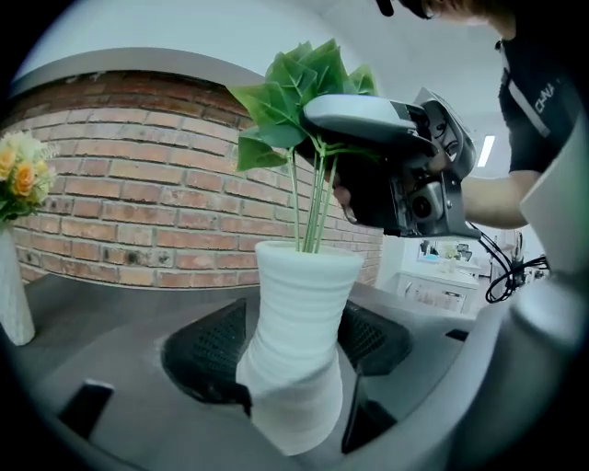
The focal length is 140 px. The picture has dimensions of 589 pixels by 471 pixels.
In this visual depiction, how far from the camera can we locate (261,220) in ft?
1.591

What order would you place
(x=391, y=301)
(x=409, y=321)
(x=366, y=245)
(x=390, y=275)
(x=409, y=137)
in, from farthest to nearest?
(x=390, y=275)
(x=366, y=245)
(x=391, y=301)
(x=409, y=321)
(x=409, y=137)

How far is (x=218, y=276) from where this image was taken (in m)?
0.407

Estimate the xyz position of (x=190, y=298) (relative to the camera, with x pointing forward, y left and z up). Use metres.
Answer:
(0.309, 0.282, -0.179)

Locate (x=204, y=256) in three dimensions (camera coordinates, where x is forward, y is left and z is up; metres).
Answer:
(0.380, 0.273, -0.070)

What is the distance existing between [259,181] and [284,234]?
21.8 centimetres

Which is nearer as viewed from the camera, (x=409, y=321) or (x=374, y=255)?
(x=409, y=321)

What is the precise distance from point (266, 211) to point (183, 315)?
39.7 cm

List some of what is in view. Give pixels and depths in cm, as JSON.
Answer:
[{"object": "white ribbed vase", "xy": [299, 295], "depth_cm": 4.4}]

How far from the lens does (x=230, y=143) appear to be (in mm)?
393

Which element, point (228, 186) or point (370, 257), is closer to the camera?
point (228, 186)

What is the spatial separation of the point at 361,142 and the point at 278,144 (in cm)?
7.4

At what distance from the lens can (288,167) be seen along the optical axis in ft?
1.737

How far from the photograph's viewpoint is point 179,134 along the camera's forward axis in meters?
0.295

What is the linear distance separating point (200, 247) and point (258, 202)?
0.788ft

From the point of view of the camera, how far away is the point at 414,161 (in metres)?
0.104

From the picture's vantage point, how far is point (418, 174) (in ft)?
0.354

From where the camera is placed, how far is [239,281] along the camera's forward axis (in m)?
0.448
